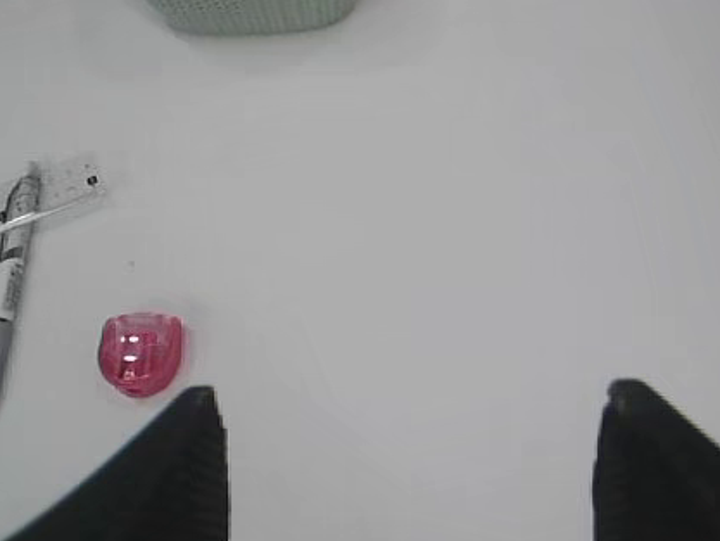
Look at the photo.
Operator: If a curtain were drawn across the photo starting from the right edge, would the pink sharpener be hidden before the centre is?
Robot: no
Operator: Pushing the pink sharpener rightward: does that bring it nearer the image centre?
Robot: yes
